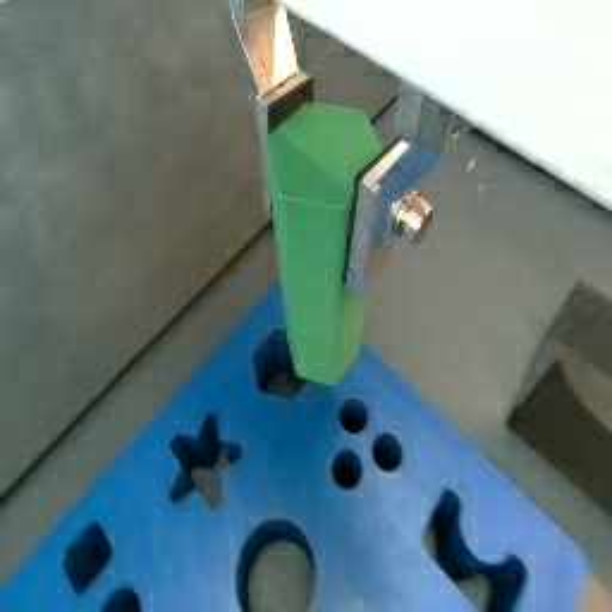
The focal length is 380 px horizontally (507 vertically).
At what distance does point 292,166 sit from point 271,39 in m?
0.04

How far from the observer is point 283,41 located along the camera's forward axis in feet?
0.44

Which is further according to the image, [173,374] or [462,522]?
[173,374]

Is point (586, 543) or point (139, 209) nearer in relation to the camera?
point (586, 543)

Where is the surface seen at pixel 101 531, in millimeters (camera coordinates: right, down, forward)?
(-116, 99, 218)

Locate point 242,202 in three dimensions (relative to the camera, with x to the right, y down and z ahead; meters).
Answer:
(-0.053, -0.076, 0.354)

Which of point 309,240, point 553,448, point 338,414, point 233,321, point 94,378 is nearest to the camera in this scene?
point 309,240

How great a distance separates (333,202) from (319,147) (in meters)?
0.02

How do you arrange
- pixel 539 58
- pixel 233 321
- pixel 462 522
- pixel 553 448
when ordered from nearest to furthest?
pixel 539 58, pixel 462 522, pixel 553 448, pixel 233 321

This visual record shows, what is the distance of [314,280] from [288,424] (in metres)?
0.11

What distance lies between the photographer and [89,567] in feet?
0.73

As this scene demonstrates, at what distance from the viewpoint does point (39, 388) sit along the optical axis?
271 mm

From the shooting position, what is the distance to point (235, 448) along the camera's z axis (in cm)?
23.5

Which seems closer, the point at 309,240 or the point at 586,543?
the point at 309,240

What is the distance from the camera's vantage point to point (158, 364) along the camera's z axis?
31.4 cm

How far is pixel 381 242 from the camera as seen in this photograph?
0.390 feet

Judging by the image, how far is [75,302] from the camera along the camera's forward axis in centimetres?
28.2

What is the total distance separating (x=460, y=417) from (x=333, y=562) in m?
0.14

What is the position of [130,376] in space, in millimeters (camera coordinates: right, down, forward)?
(-140, 42, 309)

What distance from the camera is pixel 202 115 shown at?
0.33m

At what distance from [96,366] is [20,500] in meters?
0.09

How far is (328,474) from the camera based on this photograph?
22.1 centimetres

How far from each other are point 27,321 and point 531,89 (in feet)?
1.02
